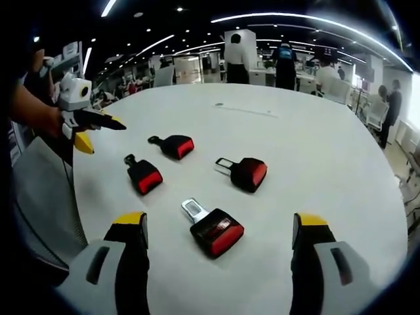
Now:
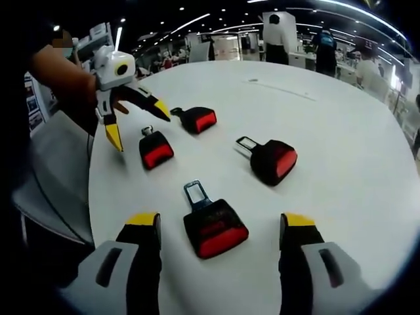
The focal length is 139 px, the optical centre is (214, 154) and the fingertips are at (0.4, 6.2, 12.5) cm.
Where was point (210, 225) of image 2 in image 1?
[213, 229]
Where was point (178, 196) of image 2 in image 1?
[178, 214]
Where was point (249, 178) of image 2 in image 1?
[232, 190]
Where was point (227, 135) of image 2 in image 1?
[205, 158]
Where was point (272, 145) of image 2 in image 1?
[245, 162]
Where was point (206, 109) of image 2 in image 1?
[184, 137]
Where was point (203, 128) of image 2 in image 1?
[183, 154]
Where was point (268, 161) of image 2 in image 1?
[246, 174]
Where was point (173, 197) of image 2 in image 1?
[173, 216]
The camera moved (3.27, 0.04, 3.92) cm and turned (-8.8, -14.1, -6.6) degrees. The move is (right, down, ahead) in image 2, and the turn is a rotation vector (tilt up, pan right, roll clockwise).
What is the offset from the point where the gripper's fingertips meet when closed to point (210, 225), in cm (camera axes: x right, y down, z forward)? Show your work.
In image 1: (213, 229)
Lens distortion: small
Corrected for the turn = (213, 229) rotated by (8.8, 14.1, 6.6) degrees = (240, 206)
Shift in x = 240 - 210 = 30 px
Pixels from centre = 240 - 214 = 26 px
Depth = (focal length × move right - pixels from centre × move ahead) / shift = (139 × 3.27 - 26 × 3.92) / 30 = (454.53 - 101.92) / 30 = 352.61 / 30 = 11.8 cm
Right of the camera ≈ -0.4 cm
Down from the camera ≈ 6.7 cm
Offset = (right, down, depth) - fingertips = (-0.4, 6.7, 11.8) - (0.4, 6.2, 12.5) = (-0.8, 0.5, -0.7) cm
If I closed now, would that point be between the fingertips? yes
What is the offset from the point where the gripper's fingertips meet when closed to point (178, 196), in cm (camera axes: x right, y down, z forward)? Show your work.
In image 1: (178, 214)
Lens distortion: too large to triangulate
Depth ≈ 17.4 cm
Right of the camera ≈ -4.7 cm
Down from the camera ≈ 5.6 cm
Offset = (right, down, depth) - fingertips = (-4.7, 5.6, 17.4) - (0.4, 6.2, 12.5) = (-5.1, -0.6, 4.9) cm
If I closed now, would that point be between the fingertips? no
